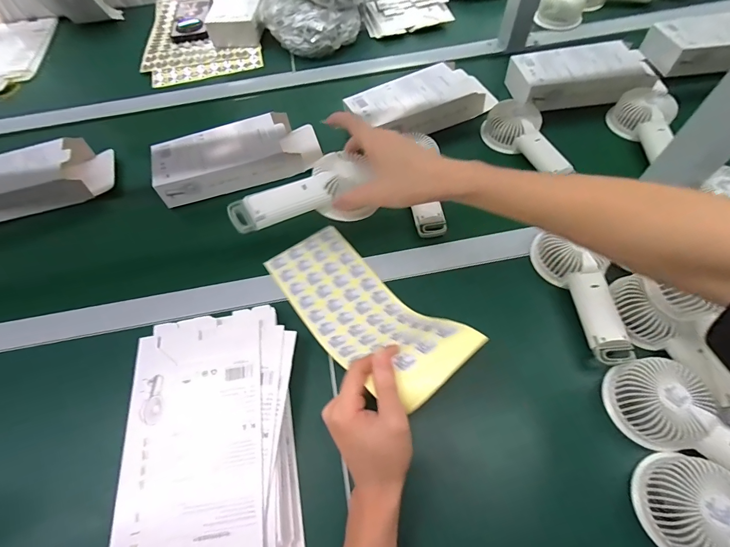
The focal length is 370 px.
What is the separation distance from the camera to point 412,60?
2.327 feet

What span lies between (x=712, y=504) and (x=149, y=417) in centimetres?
52.5

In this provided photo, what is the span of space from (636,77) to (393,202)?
52.4 cm

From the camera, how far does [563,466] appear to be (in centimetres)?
44.8

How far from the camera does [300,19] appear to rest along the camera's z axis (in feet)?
2.243

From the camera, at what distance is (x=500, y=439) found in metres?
0.483

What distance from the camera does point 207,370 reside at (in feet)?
1.310

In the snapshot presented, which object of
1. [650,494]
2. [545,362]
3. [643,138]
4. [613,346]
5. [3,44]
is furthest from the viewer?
[3,44]

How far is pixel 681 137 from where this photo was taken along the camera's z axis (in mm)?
399

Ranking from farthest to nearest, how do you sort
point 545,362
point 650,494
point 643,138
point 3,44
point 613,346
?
point 3,44, point 643,138, point 545,362, point 613,346, point 650,494

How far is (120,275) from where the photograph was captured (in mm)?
732

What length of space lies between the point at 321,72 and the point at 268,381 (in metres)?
0.596

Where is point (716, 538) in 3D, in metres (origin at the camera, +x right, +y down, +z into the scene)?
(0.288, 0.216, 0.299)

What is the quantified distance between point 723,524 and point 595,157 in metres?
0.498

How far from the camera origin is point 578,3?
702mm

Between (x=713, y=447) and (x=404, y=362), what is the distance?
299 mm

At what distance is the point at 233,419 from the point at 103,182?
44.5cm

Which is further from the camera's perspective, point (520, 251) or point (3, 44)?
point (3, 44)

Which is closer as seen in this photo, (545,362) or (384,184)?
(384,184)

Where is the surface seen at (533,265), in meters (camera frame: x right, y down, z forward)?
(0.219, -0.011, 0.474)

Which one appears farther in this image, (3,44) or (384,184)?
(3,44)

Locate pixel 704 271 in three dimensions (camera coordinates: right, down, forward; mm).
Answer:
(237, -1, 256)

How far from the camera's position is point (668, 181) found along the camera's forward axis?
1.406 feet
